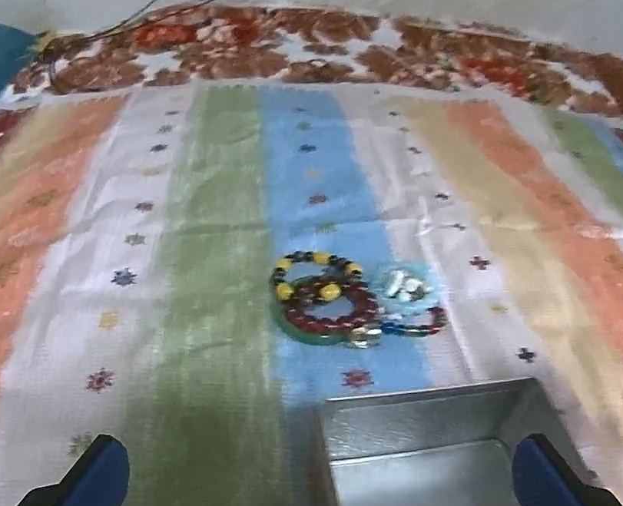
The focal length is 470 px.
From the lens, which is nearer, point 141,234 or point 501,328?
point 501,328

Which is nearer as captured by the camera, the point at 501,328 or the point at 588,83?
the point at 501,328

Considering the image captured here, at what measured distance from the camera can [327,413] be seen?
0.804ft

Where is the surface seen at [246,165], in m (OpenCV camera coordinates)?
(-0.078, -0.107, 0.563)

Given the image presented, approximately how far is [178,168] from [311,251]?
21.5 cm

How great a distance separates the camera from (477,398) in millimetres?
262

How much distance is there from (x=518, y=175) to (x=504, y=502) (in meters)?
0.481

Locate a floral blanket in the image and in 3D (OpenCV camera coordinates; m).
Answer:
[236, 47], at (-0.153, -0.421, 0.893)

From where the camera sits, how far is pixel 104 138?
0.603 m

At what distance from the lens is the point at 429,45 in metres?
0.924

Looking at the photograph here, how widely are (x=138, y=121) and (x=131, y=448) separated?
51.4 cm

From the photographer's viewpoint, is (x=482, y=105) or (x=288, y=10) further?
(x=288, y=10)

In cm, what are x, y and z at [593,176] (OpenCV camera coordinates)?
(44.7, -13.4, 65.4)

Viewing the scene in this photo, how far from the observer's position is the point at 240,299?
0.392 meters

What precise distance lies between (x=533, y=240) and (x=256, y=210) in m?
0.302

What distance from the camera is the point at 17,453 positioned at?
25.1 centimetres

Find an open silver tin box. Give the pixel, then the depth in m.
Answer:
(424, 479), 0.269 m

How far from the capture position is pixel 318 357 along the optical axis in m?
0.351

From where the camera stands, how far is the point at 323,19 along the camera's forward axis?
3.112 ft
